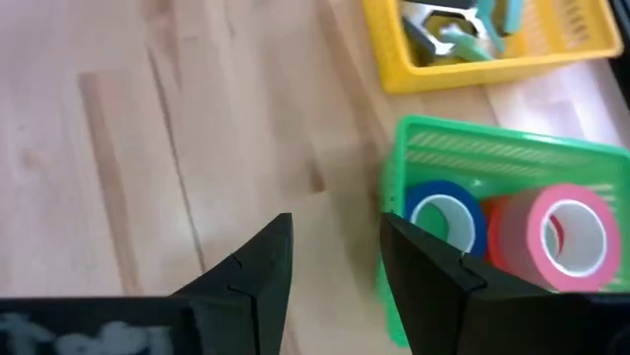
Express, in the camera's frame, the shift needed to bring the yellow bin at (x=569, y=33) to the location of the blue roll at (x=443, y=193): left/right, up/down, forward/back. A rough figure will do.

left 4 inches; down 4 inches; back 1 inch

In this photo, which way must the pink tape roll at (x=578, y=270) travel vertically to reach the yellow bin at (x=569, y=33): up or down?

up

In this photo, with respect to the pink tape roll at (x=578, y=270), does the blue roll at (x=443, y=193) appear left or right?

left

